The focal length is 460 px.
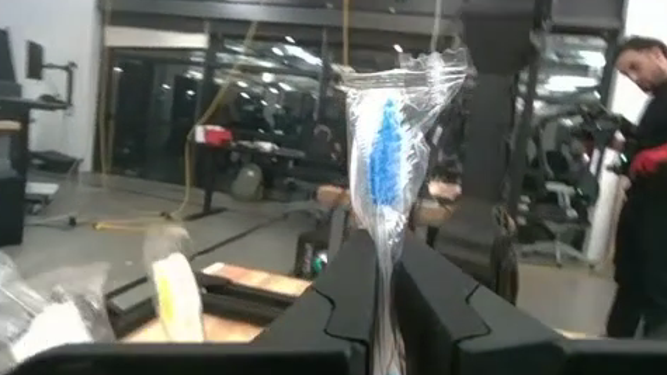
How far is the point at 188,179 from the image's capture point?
188.39 inches

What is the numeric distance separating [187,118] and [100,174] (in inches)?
46.34

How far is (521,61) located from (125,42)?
526.9 cm

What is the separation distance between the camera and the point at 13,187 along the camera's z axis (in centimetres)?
303.5

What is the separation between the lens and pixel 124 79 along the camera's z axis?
4938 mm

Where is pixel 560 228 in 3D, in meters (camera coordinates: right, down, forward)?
(1.877, 0.334, 3.724)

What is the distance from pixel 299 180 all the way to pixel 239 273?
12.879 feet

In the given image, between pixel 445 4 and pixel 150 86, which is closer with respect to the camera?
pixel 445 4

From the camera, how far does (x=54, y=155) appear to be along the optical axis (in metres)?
4.533

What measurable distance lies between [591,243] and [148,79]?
4592 mm

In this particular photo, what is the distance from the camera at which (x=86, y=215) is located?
386.8 centimetres

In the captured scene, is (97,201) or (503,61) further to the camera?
(97,201)

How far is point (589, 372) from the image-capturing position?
0.035 m

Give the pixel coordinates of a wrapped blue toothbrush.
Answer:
[384, 166]

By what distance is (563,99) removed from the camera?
13.908 feet

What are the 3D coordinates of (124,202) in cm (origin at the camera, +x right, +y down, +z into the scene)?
(-204.0, 14.7, 446.5)

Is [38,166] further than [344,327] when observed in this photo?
Yes

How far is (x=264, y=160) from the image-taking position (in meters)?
4.551
